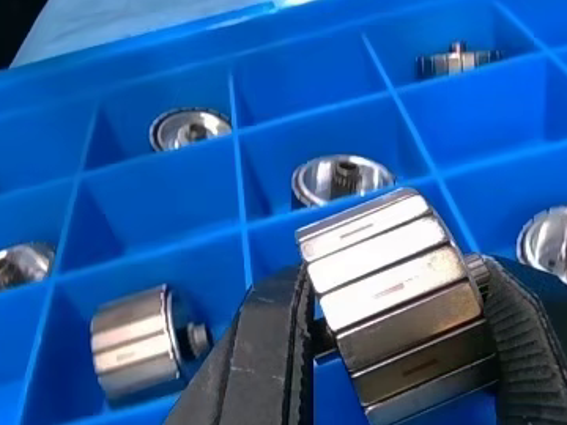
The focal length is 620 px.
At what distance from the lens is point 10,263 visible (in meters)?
0.18

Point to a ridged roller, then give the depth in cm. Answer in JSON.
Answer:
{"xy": [396, 306], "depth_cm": 8.7}

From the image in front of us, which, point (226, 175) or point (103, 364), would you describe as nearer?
point (103, 364)

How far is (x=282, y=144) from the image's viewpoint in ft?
0.65

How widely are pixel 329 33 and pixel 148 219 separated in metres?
0.09

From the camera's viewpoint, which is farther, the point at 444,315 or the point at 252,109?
the point at 252,109

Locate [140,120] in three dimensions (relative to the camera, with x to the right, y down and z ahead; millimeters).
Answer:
(-53, -34, 236)

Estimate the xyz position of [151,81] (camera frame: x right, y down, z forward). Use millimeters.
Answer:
(-48, -48, 230)

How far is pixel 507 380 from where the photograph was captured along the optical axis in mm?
81

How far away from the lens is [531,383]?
73 millimetres

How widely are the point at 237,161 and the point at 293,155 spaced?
0.02m

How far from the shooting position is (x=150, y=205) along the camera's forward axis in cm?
20.3

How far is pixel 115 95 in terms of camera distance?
23.2 cm

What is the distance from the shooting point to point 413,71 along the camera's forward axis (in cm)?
23.3

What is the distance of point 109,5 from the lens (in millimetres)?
444

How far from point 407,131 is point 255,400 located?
13.0 centimetres

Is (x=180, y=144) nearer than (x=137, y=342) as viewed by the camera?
No

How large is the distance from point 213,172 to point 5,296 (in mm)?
70
